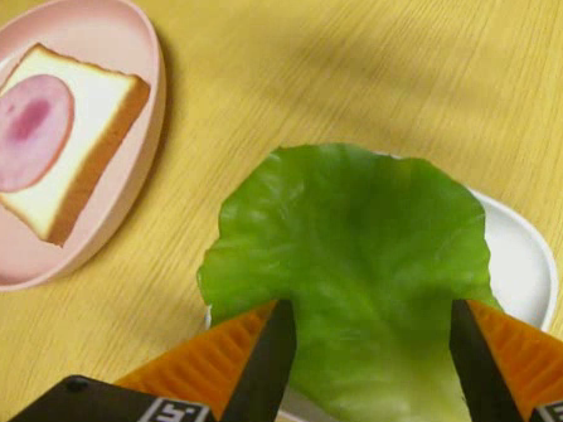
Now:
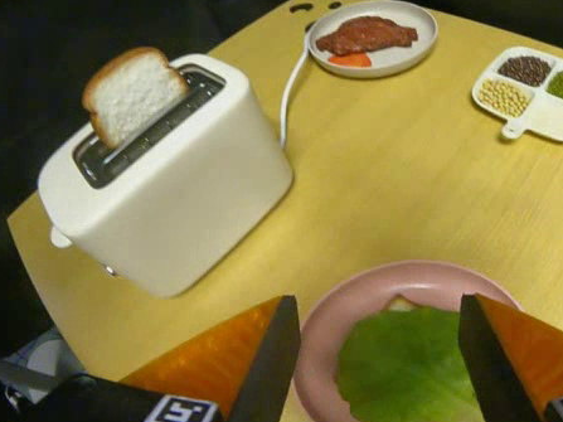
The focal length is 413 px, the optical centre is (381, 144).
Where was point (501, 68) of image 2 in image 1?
out of view
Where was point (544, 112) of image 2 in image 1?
out of view
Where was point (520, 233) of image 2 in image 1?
out of view
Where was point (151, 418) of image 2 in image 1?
on the gripper
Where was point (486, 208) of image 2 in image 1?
out of view
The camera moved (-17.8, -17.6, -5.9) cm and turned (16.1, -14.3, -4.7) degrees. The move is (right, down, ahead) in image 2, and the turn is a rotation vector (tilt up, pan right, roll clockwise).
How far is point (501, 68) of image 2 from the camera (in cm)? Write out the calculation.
Match in image 1: out of view, so can't triangulate
Depth by eye ≈ 55.2 cm
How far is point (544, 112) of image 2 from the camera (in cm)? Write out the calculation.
Match in image 1: out of view, so can't triangulate
Depth by eye ≈ 48.1 cm
